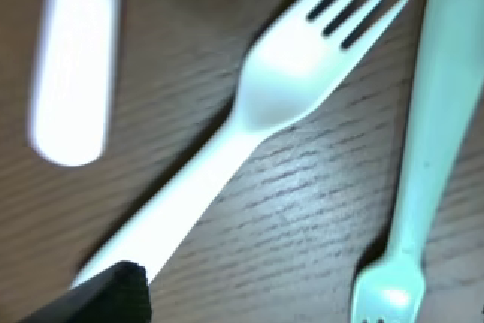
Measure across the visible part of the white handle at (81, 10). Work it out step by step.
Actual span ≈ 2.0 cm
Edges: (45, 7), (117, 14)
Apparent span = √((117 - 45)² + (14 - 7)²) = 72 px
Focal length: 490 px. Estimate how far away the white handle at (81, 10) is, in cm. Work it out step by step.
Depth = focal length × actual span / apparent span = 490 × 2.0 / 72 = 13.6 cm
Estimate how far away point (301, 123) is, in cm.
15.2
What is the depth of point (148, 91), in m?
0.148
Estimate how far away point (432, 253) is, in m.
0.173
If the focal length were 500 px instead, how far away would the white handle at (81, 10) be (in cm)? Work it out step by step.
Depth = focal length × actual span / apparent span = 500 × 2.0 / 72 = 13.9 cm
